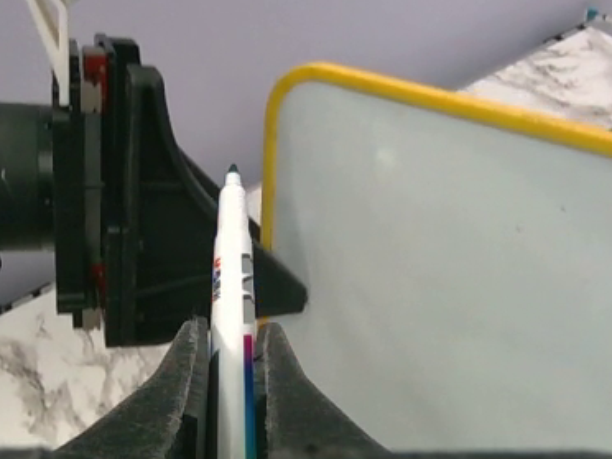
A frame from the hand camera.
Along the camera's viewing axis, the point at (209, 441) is 10.7 cm out.
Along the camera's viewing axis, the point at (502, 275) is 22.2 cm out.
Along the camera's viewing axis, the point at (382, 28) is 63.6 cm out.
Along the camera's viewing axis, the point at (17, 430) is 47.8 cm out.
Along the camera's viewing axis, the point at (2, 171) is 21.2 cm out.
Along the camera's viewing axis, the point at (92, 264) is 22.5 cm out.
